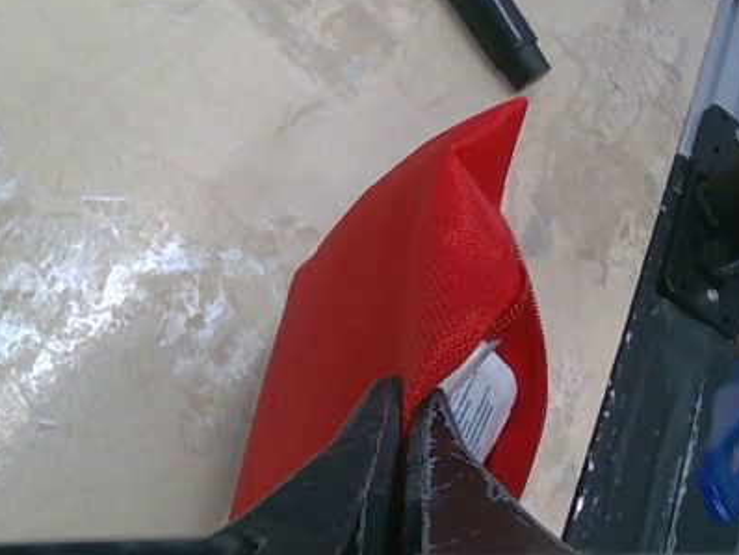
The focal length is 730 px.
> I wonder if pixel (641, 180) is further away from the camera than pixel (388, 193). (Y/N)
Y
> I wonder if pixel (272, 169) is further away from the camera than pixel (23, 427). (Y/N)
Y
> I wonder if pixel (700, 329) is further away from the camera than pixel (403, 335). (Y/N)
Y
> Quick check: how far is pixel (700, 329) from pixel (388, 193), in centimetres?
approximately 35.6cm
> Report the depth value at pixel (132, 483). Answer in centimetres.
approximately 29.6cm
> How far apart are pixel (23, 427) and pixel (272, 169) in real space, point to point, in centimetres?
approximately 16.4cm
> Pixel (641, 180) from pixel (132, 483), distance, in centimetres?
approximately 38.4cm
